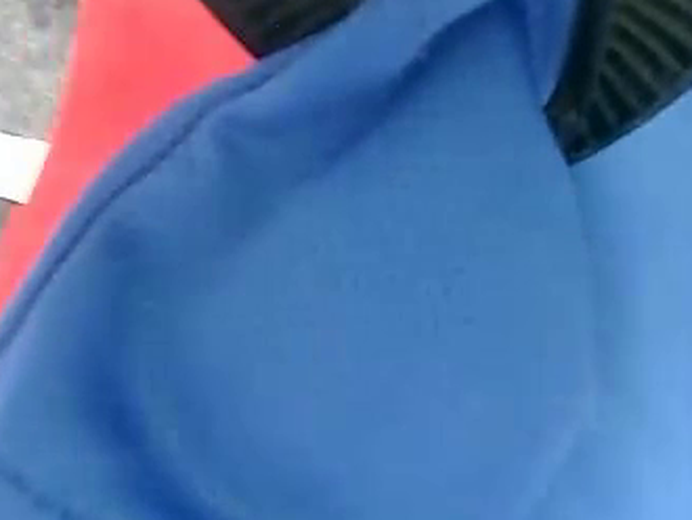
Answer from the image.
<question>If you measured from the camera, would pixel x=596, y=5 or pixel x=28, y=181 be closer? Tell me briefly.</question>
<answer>I'd say pixel x=596, y=5.</answer>
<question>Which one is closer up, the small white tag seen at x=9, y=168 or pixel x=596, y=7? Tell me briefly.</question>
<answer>Should be pixel x=596, y=7.</answer>
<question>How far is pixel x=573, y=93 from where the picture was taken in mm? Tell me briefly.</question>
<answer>About 115mm.</answer>
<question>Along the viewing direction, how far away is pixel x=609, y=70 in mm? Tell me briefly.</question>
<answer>I'd say 106mm.</answer>
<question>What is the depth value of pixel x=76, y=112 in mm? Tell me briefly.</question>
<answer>Its depth is about 216mm.</answer>
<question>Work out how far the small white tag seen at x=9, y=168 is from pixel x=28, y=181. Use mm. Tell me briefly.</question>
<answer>I'd say 7mm.</answer>
